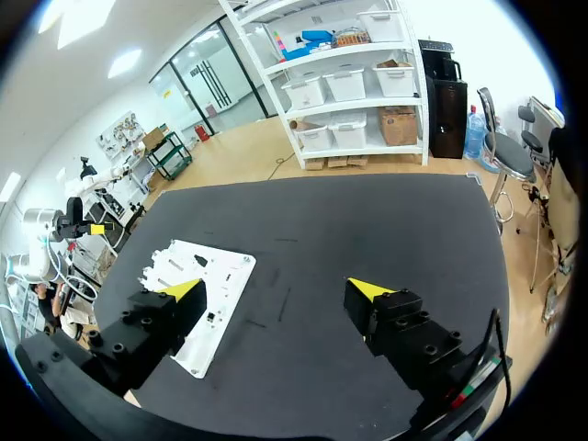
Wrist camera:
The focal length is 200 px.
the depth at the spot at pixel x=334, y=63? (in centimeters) around 119.7 cm
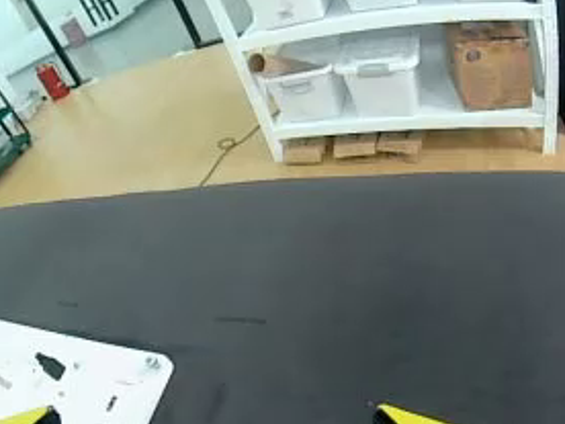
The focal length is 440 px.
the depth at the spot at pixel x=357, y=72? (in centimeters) around 138.7 cm
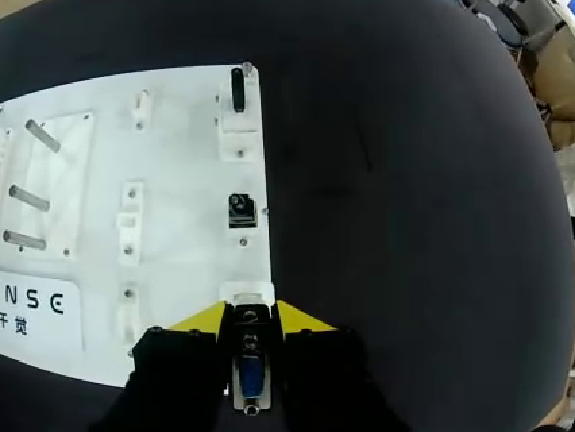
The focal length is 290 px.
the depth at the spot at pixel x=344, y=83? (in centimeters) around 23.9 cm
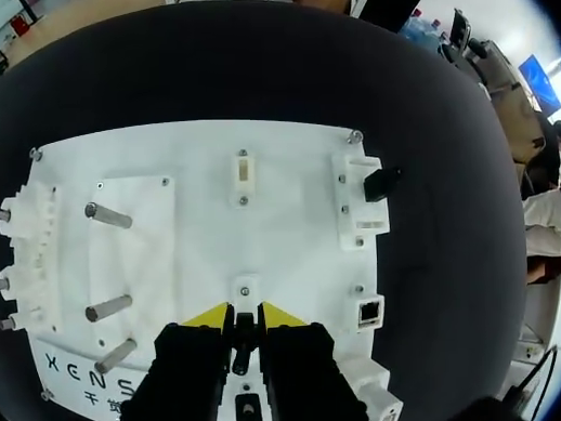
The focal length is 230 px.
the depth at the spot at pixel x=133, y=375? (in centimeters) around 10.3 cm
